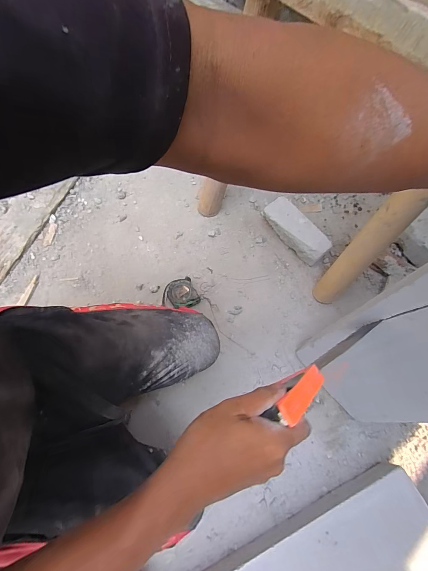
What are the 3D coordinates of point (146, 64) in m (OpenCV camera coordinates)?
(-0.027, -0.088, 0.116)

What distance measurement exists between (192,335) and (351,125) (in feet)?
1.51

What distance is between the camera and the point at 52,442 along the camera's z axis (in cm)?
42.8

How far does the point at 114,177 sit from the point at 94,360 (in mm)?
637

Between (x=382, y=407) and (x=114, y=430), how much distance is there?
49.6cm

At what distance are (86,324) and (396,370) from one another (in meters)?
0.51

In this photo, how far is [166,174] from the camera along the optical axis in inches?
35.59

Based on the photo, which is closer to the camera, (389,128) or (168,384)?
(389,128)

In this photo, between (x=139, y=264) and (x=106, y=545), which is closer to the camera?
(x=106, y=545)

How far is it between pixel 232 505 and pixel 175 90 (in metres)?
0.76

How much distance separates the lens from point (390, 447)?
67.3 centimetres

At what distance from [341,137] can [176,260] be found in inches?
27.37

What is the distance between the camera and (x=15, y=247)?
0.79 meters

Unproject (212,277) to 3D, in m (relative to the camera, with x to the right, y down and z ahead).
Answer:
(-0.003, -0.021, 0.810)

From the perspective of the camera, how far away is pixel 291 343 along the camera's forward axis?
0.75 meters

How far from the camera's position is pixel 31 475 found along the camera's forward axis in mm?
397

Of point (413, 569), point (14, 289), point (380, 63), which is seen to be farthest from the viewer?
point (14, 289)

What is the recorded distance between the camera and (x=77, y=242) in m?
0.84

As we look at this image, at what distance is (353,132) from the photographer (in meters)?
0.15

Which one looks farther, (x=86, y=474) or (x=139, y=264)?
(x=139, y=264)

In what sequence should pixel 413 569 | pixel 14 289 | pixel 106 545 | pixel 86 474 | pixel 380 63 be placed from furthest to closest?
pixel 14 289 > pixel 413 569 > pixel 86 474 > pixel 106 545 > pixel 380 63

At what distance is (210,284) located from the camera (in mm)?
804

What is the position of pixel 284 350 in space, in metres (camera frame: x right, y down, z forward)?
(0.178, 0.164, 0.739)
